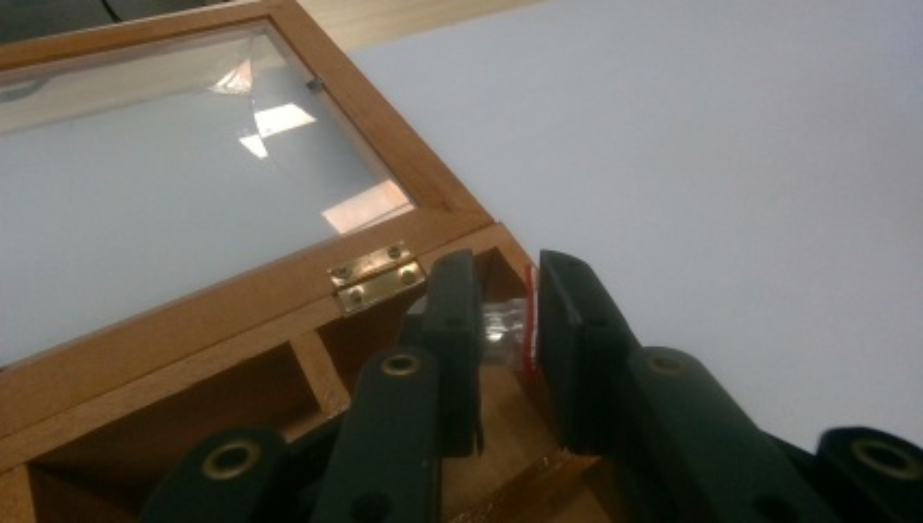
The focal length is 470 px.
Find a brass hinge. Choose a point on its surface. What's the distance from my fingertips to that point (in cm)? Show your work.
Where the fingertips would meet: pixel (502, 293), depth ≈ 11.4 cm
Brass hinge: pixel (382, 273), depth ≈ 13.5 cm
Forward = object depth - fingertip depth = 13.5 - 11.4 = 2.1 cm
Right of the fingertips ≈ -3.2 cm
Down from the fingertips ≈ -0.4 cm
Total distance = √(forward² + right² + down²) = √(2.1² + (-3.2)² + (-0.4)²) = 3.8 cm
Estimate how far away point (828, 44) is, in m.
0.33
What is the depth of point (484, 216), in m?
0.15
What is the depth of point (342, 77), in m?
0.20
